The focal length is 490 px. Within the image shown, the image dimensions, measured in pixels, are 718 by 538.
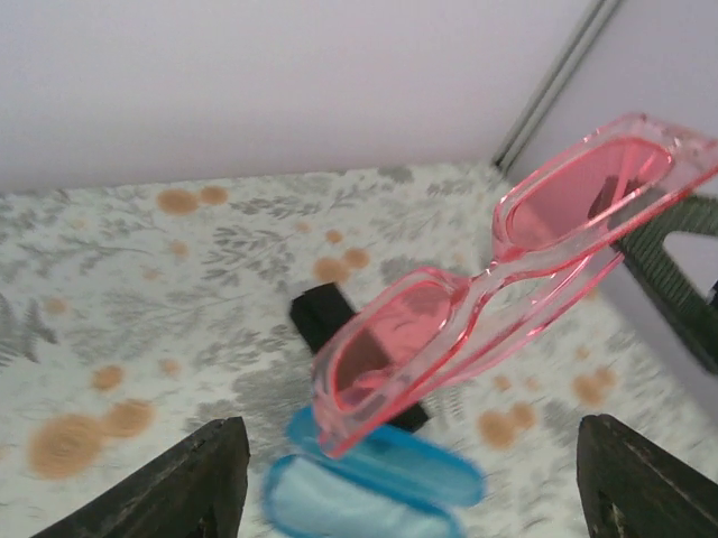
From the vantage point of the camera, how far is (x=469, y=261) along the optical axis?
62.2cm

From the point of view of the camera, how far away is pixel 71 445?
0.365 m

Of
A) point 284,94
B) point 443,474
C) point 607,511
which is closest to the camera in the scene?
point 607,511

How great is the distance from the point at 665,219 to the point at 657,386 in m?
0.560

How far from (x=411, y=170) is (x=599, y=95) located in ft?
0.960

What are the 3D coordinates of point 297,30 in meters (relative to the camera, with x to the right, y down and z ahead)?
(-0.059, -0.236, 0.485)

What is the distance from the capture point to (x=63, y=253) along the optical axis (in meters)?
0.461

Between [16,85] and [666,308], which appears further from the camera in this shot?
[16,85]

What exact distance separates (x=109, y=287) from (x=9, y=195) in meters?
0.139

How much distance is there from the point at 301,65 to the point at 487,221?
33.4cm

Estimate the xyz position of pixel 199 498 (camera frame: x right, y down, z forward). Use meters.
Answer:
(-0.025, 0.036, 0.078)

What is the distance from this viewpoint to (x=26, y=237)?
0.460 m

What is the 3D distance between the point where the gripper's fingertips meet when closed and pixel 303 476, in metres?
0.332

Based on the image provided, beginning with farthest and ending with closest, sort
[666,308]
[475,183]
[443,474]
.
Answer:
[475,183] > [443,474] > [666,308]

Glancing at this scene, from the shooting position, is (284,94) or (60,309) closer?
(60,309)

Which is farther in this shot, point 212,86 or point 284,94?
point 284,94

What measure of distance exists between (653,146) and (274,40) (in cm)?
43.4

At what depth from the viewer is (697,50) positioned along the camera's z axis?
55.2cm

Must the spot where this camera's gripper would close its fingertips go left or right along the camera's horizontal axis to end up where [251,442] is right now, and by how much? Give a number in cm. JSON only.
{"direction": "left", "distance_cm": 9.6}

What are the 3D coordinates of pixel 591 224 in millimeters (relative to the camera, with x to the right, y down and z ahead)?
(65, -12, 130)

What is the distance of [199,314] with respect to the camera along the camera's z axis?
0.461 m

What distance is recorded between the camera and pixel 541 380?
53.0 cm

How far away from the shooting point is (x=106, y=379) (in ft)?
1.316

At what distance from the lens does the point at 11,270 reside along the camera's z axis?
0.437 metres

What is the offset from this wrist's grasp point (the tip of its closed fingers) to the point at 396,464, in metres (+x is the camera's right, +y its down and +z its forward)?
(0.021, 0.126, 0.302)

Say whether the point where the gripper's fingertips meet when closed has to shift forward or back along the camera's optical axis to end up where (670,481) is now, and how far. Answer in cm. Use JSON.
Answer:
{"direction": "back", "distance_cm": 3.4}

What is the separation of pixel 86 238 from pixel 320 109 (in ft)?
0.921
